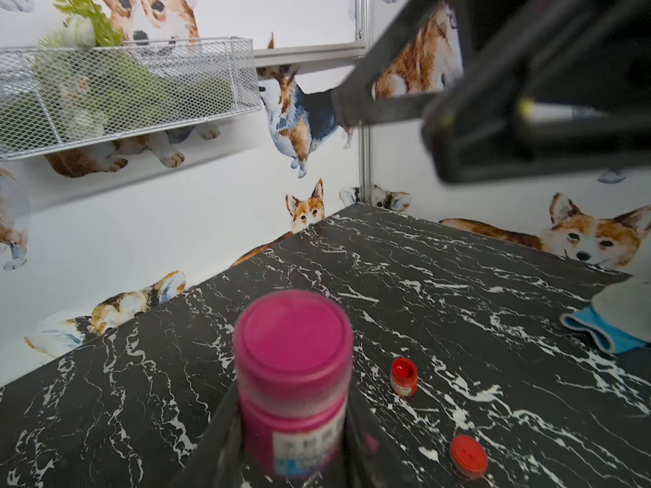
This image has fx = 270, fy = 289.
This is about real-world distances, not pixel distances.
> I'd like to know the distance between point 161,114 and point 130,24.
19.7 cm
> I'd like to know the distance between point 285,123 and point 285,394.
72.1 cm
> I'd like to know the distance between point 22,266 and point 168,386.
32.5 cm
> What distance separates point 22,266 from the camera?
41.0 cm
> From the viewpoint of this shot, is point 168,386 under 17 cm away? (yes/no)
No
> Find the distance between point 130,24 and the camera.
43.4 cm
